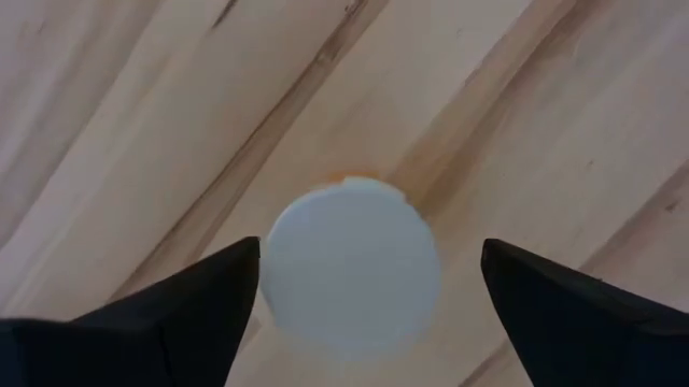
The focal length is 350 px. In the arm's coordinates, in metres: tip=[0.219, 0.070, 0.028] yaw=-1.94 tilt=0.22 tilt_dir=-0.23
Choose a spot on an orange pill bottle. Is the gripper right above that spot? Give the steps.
Orange pill bottle: at (352, 268)
Spot straight below the gripper: (378, 257)
Error right in the image ≈ -0.008 m
Error up in the image ≈ 0.004 m
Image right, in the arm's axes = (cos(yaw), sin(yaw)) = (cos(-1.94), sin(-1.94)) = (-0.361, -0.933)
Image up, in the arm's axes = (-sin(yaw), cos(yaw)) = (0.933, -0.361)
Move = error right × image right + error up × image up = -0.008 × (-0.361, -0.933) + 0.004 × (0.933, -0.361) = (0.007, 0.006) m
New position = tip + move = (0.219, 0.070) + (0.007, 0.006) = (0.226, 0.076) m
Distance to move = √(0.007² + 0.006²) = 0.009 m
Lined up (within 0.02 m)? 0.009 < 0.02, so yes
